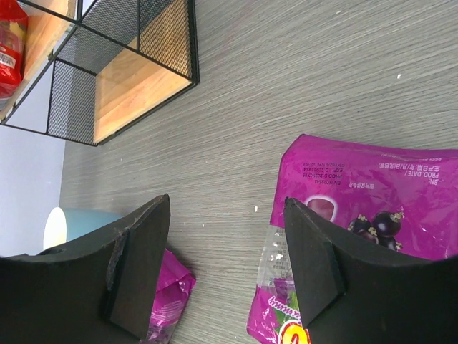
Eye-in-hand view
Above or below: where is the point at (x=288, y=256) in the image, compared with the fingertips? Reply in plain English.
In the image, the point at (x=288, y=256) is below the fingertips.
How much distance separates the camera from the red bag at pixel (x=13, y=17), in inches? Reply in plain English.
Relative to the camera, the red bag at pixel (x=13, y=17) sits at a depth of 13.8 inches.
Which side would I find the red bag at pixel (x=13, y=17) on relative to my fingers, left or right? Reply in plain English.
In the photo, the red bag at pixel (x=13, y=17) is found to the left of the gripper.
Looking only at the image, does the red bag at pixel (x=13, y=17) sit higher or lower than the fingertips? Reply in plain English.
The red bag at pixel (x=13, y=17) is higher in the image.
